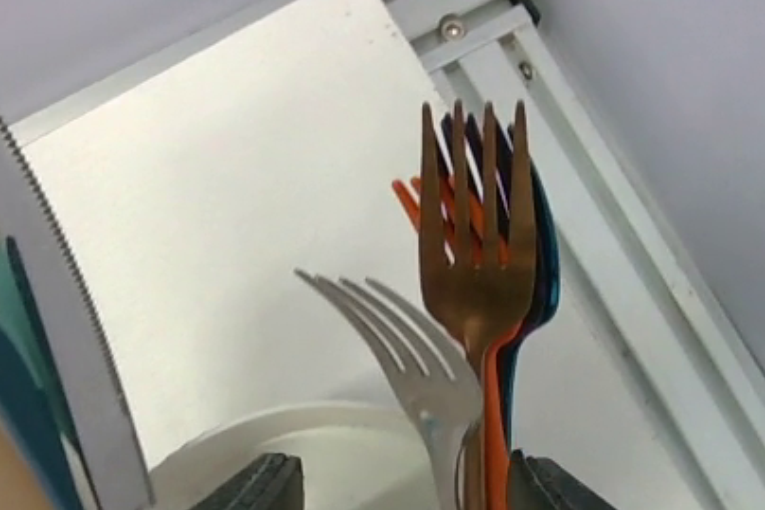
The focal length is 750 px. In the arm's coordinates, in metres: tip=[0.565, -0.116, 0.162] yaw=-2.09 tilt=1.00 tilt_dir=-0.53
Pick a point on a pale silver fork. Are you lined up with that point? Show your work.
Pale silver fork: pixel (436, 387)
Spot straight below the gripper: (391, 463)
Error right in the image ≈ 0.011 m
Error up in the image ≈ 0.018 m
Image right, in the arm's axes = (cos(yaw), sin(yaw)) = (cos(-2.09), sin(-2.09)) = (-0.496, -0.868)
Image up, in the arm's axes = (-sin(yaw), cos(yaw)) = (0.868, -0.496)
Move = error right × image right + error up × image up = 0.011 × (-0.496, -0.868) + 0.018 × (0.868, -0.496) = (0.010, -0.018) m
Goal = tip + move = (0.565, -0.116) + (0.010, -0.018) = (0.575, -0.134) m
Distance to move = √(0.010² + (-0.018)²) = 0.021 m
Lined up (within 0.02 m)? 0.021 ≥ 0.02, so no
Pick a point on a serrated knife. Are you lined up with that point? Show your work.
Serrated knife: pixel (19, 209)
Spot straight below the gripper: (391, 463)
Error right in the image ≈ -0.076 m
Error up in the image ≈ 0.050 m
Image right, in the arm's axes = (cos(yaw), sin(yaw)) = (cos(-2.09), sin(-2.09)) = (-0.496, -0.868)
Image up, in the arm's axes = (-sin(yaw), cos(yaw)) = (0.868, -0.496)
Move = error right × image right + error up × image up = -0.076 × (-0.496, -0.868) + 0.050 × (0.868, -0.496) = (0.081, 0.041) m
Goal = tip + move = (0.565, -0.116) + (0.081, 0.041) = (0.646, -0.075) m
Distance to move = √(0.081² + 0.041²) = 0.091 m
Lined up (within 0.02 m)? 0.091 ≥ 0.02, so no
